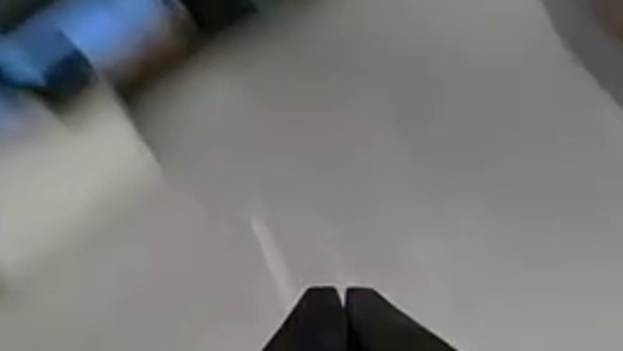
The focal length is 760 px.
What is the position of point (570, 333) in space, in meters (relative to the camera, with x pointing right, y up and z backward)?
(0.124, -0.076, -0.368)

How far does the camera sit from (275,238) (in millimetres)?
514

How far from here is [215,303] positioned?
0.50 m

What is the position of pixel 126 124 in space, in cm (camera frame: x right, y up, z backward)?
(-15.7, 4.3, -63.5)

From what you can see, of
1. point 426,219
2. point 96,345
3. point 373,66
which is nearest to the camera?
point 426,219

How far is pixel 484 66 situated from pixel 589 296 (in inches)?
8.35

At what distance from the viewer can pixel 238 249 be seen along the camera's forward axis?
52.5 centimetres

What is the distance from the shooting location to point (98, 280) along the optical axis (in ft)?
1.89

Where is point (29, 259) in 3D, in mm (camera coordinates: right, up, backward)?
(-246, -73, -645)

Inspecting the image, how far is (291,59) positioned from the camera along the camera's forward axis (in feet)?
2.20

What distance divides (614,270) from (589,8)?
0.732 ft

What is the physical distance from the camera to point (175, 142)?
66.5 cm

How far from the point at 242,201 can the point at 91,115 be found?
0.16 metres

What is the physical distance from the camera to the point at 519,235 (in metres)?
0.42

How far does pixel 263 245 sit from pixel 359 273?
0.08 metres

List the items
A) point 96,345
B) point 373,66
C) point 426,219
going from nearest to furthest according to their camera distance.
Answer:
point 426,219
point 96,345
point 373,66

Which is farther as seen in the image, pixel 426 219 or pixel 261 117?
pixel 261 117

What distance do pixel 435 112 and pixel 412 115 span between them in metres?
0.02

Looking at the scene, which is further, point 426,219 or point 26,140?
point 26,140

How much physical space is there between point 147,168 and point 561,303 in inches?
15.32

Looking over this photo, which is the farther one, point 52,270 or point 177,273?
point 52,270

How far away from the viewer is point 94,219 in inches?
25.19

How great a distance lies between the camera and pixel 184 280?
20.83 inches
